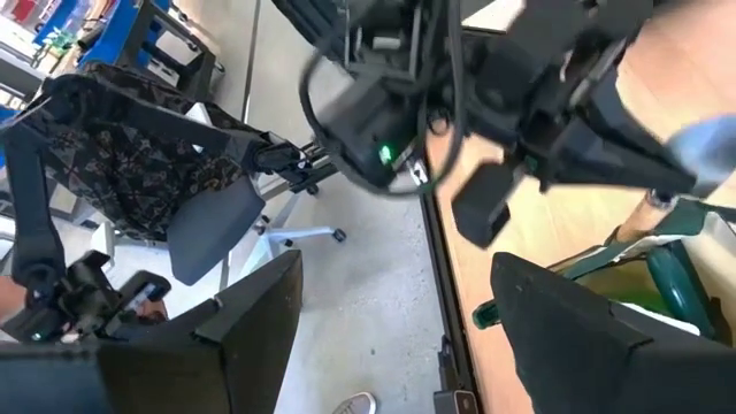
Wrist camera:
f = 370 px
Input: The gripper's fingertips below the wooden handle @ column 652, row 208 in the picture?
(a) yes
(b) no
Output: a
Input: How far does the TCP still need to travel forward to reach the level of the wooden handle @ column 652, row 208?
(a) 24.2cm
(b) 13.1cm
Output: b
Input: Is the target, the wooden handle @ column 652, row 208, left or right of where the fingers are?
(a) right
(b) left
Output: a
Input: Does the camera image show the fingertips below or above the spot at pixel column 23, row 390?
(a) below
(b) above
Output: b
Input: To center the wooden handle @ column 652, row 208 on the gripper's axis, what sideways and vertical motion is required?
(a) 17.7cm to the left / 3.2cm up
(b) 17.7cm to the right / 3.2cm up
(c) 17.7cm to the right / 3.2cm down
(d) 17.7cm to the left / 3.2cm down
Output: c
